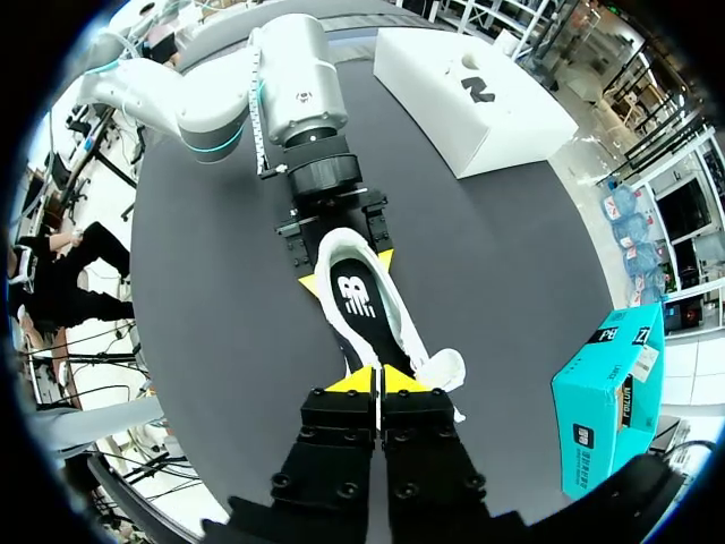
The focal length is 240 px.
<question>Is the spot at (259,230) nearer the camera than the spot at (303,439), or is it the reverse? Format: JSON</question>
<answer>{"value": "spot at (303,439)"}</answer>
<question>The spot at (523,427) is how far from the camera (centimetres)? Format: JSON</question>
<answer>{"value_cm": 30.6}</answer>
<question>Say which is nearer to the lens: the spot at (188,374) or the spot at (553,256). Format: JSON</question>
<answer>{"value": "spot at (188,374)"}</answer>
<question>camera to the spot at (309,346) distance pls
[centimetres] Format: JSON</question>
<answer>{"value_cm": 30.9}</answer>
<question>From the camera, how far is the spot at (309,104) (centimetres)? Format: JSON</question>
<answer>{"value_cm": 19.0}</answer>
